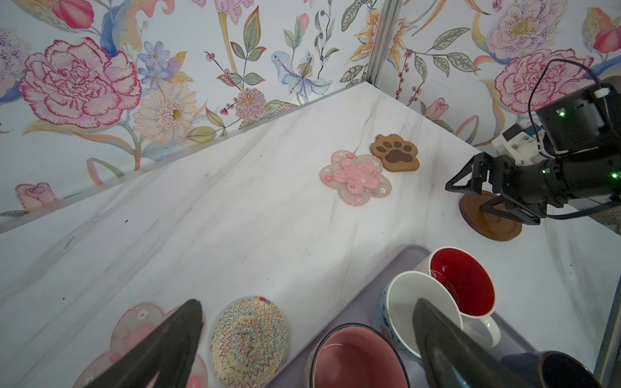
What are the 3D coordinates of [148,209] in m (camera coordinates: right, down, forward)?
(-0.300, 0.036, 0.412)

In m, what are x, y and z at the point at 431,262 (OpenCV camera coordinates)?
(0.177, 0.098, 0.310)

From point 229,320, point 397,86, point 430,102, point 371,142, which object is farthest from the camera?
point 397,86

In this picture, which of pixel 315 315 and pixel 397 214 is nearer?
pixel 315 315

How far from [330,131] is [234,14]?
0.314 metres

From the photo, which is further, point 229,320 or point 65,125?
point 65,125

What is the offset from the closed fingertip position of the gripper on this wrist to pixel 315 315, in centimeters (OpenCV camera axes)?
(1.2, 12.4, 22.8)

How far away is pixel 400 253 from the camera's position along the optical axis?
1.227 ft

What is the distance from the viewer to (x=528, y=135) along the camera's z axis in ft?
1.194

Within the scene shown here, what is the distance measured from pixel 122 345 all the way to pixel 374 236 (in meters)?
0.402

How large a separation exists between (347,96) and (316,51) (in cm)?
15.3

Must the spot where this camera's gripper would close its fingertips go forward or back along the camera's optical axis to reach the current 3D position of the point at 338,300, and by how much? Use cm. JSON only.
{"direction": "forward", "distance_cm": 24.2}

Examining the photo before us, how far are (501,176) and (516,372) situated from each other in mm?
240

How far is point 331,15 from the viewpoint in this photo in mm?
575

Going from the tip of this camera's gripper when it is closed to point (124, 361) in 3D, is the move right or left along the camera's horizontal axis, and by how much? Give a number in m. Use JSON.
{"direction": "left", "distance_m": 0.052}

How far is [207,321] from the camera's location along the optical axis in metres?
0.310

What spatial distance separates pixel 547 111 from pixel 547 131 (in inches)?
1.00

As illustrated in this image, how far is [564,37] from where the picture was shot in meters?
0.429

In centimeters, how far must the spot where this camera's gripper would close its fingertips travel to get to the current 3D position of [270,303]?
26.5

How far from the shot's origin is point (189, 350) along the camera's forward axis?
8.6 cm

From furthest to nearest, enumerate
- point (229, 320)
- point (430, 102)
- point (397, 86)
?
point (397, 86) > point (430, 102) > point (229, 320)

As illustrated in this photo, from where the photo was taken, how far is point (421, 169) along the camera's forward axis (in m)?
0.515

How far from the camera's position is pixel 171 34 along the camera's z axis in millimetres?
399

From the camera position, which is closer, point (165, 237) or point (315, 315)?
point (315, 315)

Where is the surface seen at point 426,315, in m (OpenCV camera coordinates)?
(0.047, 0.047, 0.086)

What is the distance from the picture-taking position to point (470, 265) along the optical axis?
0.302 m

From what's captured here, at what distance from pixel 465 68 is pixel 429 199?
0.375m
